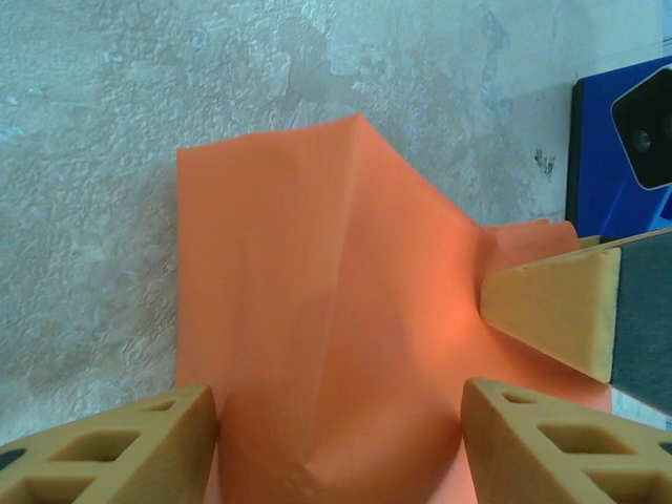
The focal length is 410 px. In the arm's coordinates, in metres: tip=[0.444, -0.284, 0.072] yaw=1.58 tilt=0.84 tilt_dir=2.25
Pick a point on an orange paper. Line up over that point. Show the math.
Orange paper: at (299, 356)
Going straight down, the gripper lands at: (231, 357)
Error right in the image ≈ -0.004 m
Error up in the image ≈ 0.008 m
Image right, in the arm's axes = (cos(yaw), sin(yaw)) = (cos(1.58), sin(1.58)) = (-0.009, 1.000)
Image up, in the arm's axes = (-sin(yaw), cos(yaw)) = (-1.000, -0.009)
Move = error right × image right + error up × image up = -0.004 × (-0.009, 1.000) + 0.008 × (-1.000, -0.009) = (-0.008, -0.004) m
Goal = tip + move = (0.444, -0.284) + (-0.008, -0.004) = (0.436, -0.288) m
Length of the move = √((-0.008)² + (-0.004)²) = 0.009 m
Lined up before the move (within 0.02 m)? 0.009 < 0.02, so yes
